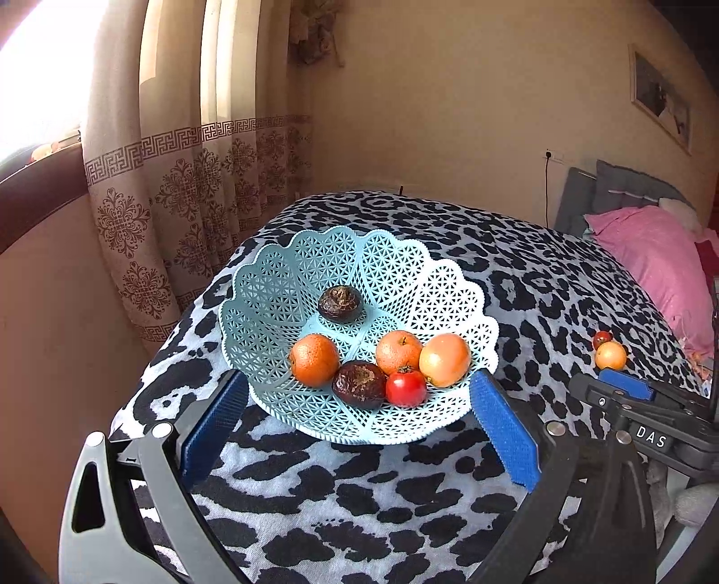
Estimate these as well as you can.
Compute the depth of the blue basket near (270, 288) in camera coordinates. 9.6 inches.
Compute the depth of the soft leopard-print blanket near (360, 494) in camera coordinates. 5.5 inches.
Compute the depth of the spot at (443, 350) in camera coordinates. 7.3 inches.
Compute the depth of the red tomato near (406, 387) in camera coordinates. 7.0 inches.
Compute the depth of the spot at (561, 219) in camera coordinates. 56.0 inches.
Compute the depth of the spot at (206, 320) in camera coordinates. 9.2 inches.
